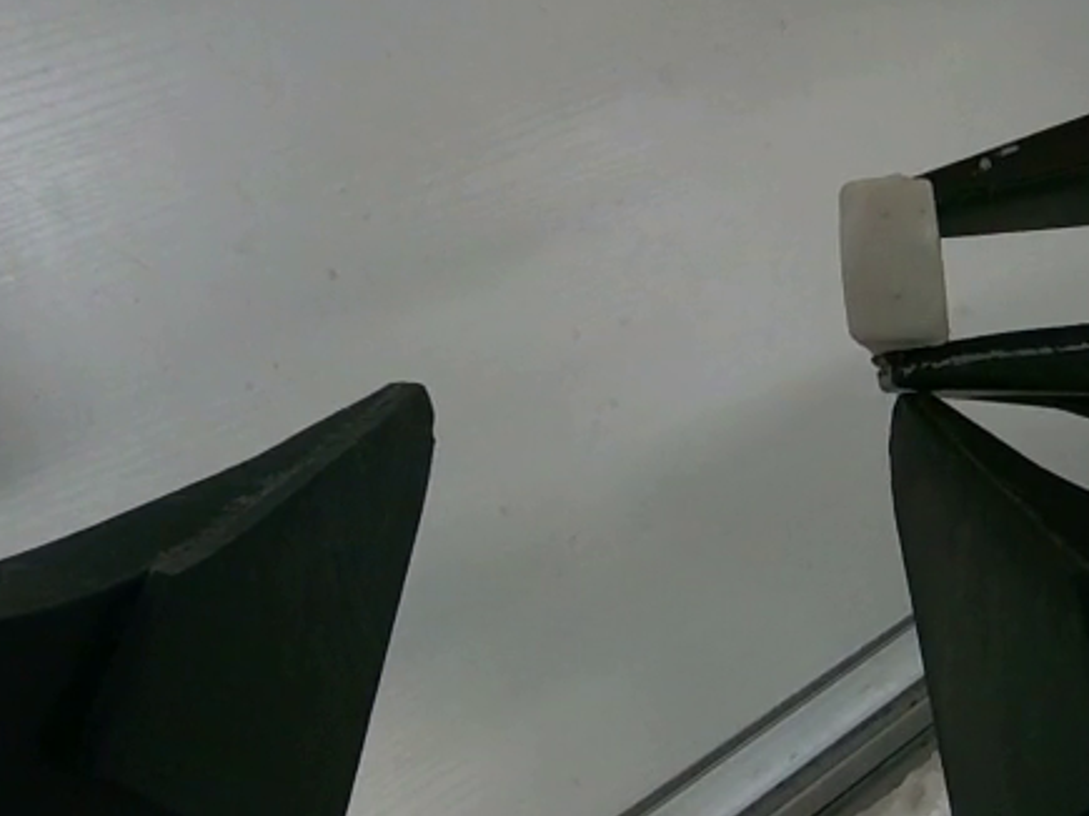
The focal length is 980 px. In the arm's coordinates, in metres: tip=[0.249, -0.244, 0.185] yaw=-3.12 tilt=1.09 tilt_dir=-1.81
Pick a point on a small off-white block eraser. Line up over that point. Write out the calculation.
Small off-white block eraser: pixel (892, 269)
Going straight down, the gripper lands at: (434, 420)
Offset right in the image ~ 0.013 m
Offset up in the image ~ 0.017 m
Image right, in the arm's axes = (cos(yaw), sin(yaw)) = (cos(-3.12), sin(-3.12)) = (-1.000, -0.022)
Image up, in the arm's axes = (-sin(yaw), cos(yaw)) = (0.022, -1.000)
Move = offset right * image right + offset up * image up = 0.013 * (-1.000, -0.022) + 0.017 * (0.022, -1.000) = (-0.013, -0.017) m
New position = tip + move = (0.249, -0.244) + (-0.013, -0.017) = (0.236, -0.261) m
Length of the move = sqrt((-0.013)**2 + (-0.017)**2) = 0.021 m
Lined up before the move (within 0.02 m)? 0.021 >= 0.02, so no
